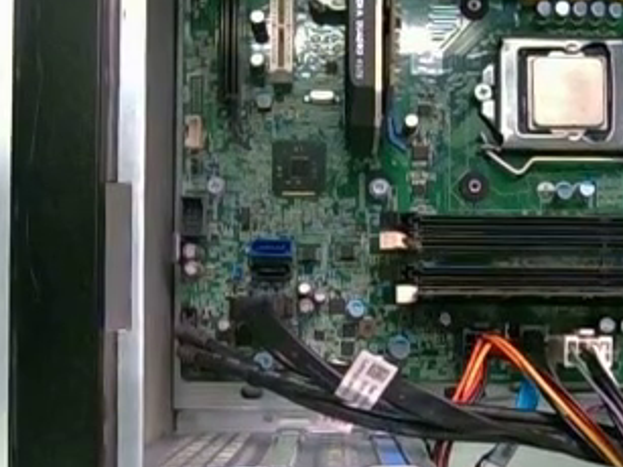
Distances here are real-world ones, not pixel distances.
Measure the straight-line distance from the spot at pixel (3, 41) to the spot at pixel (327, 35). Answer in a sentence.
The distance separating the spot at pixel (3, 41) and the spot at pixel (327, 35) is roughly 14.0 cm.
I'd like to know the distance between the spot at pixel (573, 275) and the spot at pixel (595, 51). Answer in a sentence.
The spot at pixel (573, 275) and the spot at pixel (595, 51) sit about 9.2 cm from each other.
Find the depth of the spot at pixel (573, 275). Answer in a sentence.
The image puts the spot at pixel (573, 275) at a depth of 31.4 cm.
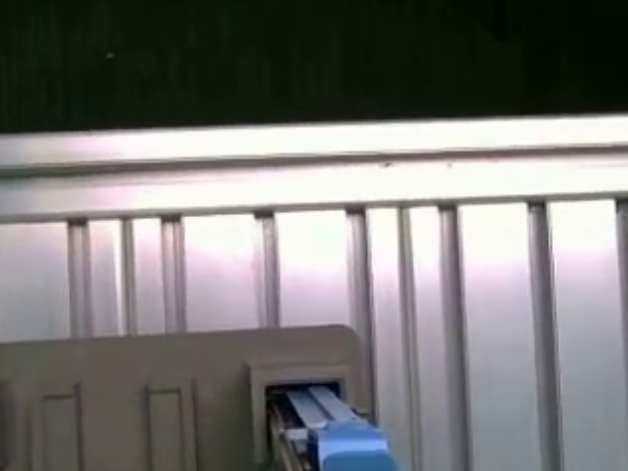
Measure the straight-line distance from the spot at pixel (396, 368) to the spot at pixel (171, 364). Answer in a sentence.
The distance separating the spot at pixel (396, 368) and the spot at pixel (171, 364) is roughly 9.5 cm.
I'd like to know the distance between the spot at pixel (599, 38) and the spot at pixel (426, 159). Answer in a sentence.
The spot at pixel (599, 38) and the spot at pixel (426, 159) sit about 101.2 cm from each other.
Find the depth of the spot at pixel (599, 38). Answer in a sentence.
The image puts the spot at pixel (599, 38) at a depth of 123.9 cm.
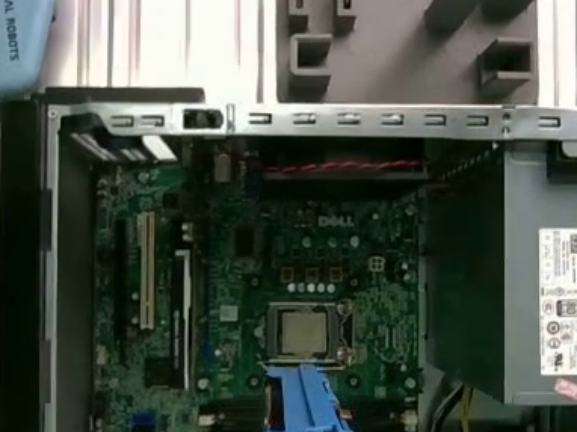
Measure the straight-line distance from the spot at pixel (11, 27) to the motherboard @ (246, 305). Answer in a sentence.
The distance separating the spot at pixel (11, 27) and the motherboard @ (246, 305) is roughly 26.4 cm.
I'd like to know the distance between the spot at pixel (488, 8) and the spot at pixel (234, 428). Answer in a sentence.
The spot at pixel (488, 8) and the spot at pixel (234, 428) sit about 37.7 cm from each other.
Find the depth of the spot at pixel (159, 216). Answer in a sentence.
The image puts the spot at pixel (159, 216) at a depth of 44.9 cm.
